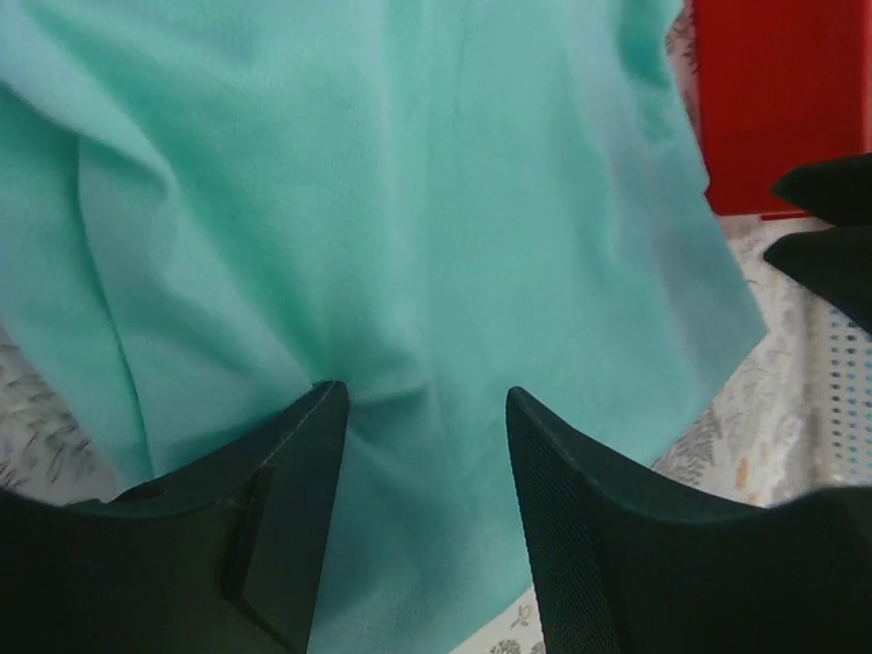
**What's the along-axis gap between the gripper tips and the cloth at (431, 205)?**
That'd be 54 mm.

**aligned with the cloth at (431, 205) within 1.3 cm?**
no

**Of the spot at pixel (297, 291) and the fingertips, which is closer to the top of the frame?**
The spot at pixel (297, 291) is closer to the top edge than the fingertips.

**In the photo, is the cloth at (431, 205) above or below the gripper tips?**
The cloth at (431, 205) appears above the gripper tips in the photo.

